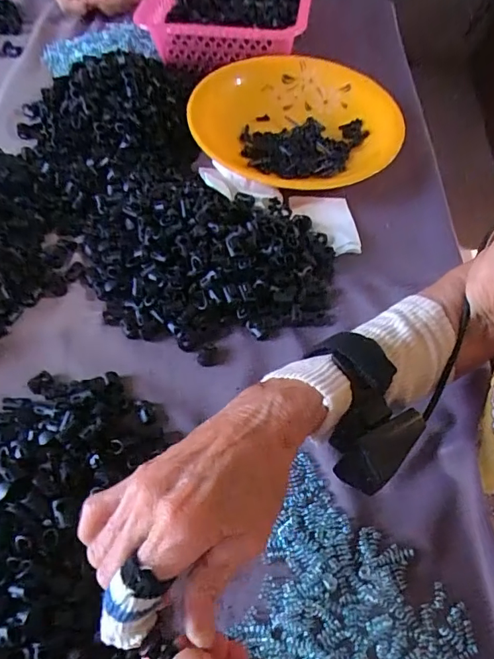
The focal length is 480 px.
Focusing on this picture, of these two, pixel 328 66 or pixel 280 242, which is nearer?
pixel 280 242

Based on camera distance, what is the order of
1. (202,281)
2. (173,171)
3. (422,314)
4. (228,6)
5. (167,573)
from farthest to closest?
(228,6) > (173,171) > (202,281) > (422,314) > (167,573)

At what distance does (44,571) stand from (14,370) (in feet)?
0.62

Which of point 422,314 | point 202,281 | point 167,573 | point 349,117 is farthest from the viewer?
point 349,117

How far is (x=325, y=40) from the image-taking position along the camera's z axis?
2.604 feet

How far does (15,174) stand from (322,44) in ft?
1.70

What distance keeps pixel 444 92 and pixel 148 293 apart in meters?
1.51

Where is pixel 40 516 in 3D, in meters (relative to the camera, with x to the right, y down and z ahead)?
(-0.138, 0.127, 0.329)

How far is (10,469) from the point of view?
1.145 ft

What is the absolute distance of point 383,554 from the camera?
1.050 feet

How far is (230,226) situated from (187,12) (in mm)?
473

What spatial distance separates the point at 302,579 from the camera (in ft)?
1.03

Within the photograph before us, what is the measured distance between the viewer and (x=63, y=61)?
0.73 meters

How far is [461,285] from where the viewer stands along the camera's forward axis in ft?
1.11

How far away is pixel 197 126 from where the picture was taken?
22.72 inches

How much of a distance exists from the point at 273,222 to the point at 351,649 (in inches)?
14.87

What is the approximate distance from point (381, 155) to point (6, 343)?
43.6cm

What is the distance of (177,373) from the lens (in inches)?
16.90

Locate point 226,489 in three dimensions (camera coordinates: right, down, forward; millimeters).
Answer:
(-9, 75, 221)

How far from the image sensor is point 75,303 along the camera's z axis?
1.583 ft

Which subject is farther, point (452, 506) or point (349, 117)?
point (349, 117)

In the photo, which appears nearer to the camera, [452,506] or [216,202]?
[452,506]

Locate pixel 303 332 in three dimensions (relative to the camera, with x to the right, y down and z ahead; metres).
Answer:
(0.053, 0.003, 0.444)
